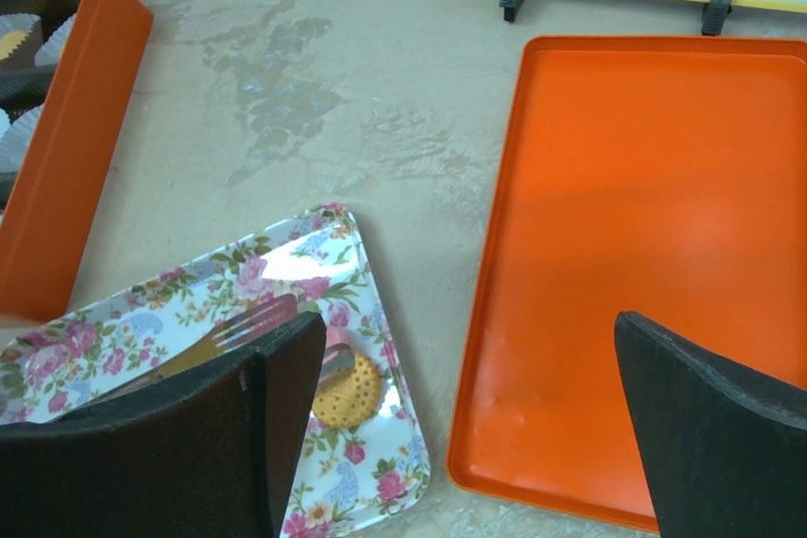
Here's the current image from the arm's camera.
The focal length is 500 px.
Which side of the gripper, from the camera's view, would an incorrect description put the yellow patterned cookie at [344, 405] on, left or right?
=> Right
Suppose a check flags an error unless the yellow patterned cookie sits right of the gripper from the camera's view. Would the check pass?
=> No
